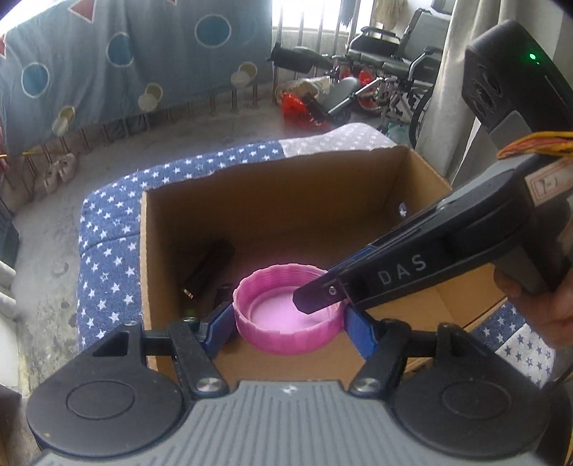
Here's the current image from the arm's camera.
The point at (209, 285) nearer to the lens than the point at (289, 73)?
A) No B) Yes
B)
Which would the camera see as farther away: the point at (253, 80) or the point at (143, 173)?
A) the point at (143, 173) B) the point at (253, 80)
B)
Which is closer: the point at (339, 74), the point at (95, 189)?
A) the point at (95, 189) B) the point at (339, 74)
A)
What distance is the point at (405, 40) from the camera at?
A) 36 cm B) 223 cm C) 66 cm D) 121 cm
D)
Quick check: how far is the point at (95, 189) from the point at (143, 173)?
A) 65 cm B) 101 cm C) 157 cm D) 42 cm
B)
